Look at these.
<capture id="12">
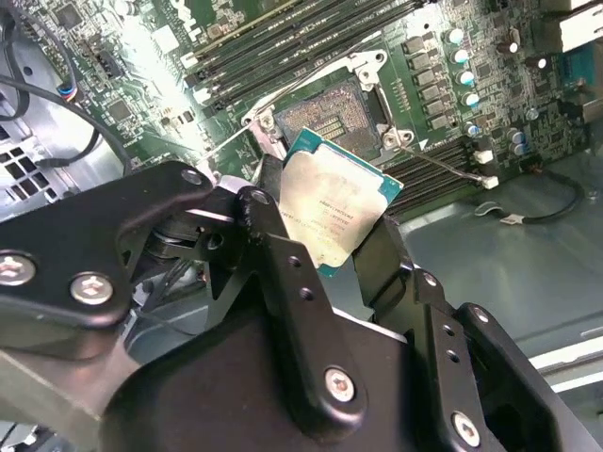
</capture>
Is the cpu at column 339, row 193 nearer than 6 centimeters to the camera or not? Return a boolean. false
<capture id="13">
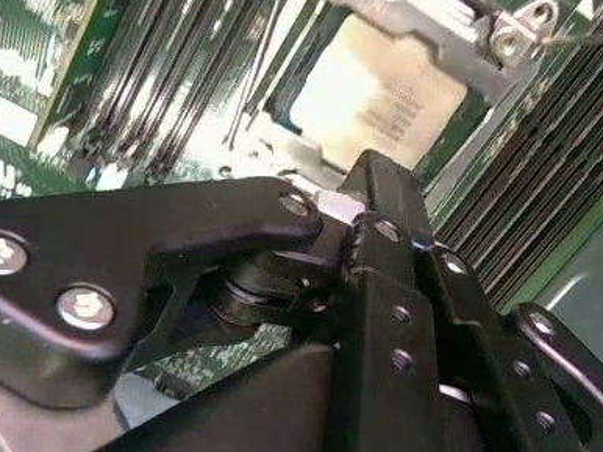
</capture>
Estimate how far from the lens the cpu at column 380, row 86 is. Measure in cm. about 18.5 centimeters
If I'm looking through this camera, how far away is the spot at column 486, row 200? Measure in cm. about 20.6 centimeters
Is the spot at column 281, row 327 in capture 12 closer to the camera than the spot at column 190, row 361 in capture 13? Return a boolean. true
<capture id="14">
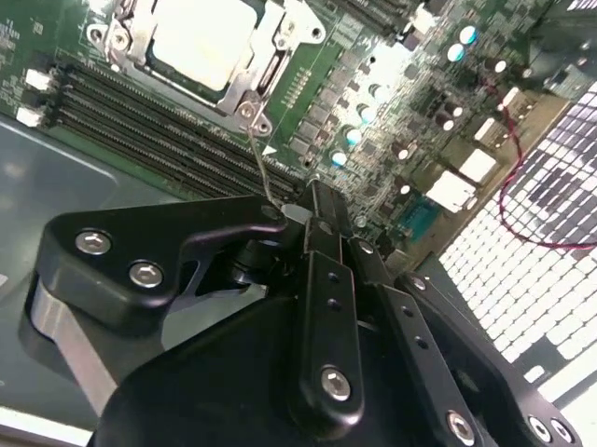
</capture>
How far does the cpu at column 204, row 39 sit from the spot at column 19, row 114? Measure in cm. about 10.1 centimeters
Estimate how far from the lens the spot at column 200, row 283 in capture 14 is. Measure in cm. about 10.3 centimeters
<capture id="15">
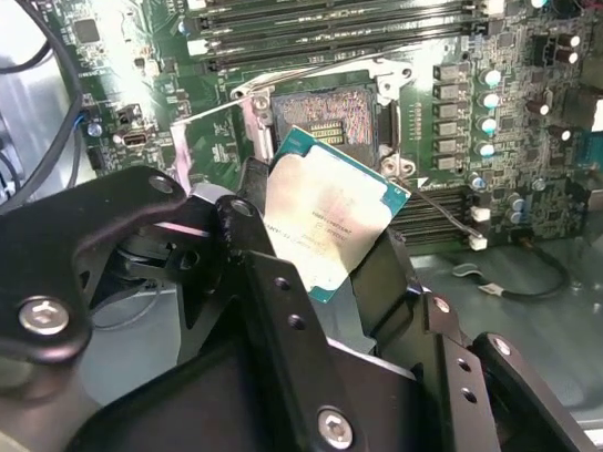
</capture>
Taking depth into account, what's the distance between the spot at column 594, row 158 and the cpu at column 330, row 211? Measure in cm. about 20.8 centimeters
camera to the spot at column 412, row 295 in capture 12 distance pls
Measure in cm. about 11.1 centimeters
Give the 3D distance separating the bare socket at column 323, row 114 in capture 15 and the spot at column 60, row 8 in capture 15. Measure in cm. about 15.1 centimeters
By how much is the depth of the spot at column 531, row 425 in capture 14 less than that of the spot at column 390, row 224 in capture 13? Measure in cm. 5.5 centimeters
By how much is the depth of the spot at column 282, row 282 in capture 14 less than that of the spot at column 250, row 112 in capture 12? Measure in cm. 13.9 centimeters
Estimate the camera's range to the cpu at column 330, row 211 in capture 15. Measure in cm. about 14.4 centimeters
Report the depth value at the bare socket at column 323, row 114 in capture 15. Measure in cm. about 25.4 centimeters
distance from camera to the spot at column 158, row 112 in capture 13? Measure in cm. about 19.8 centimeters
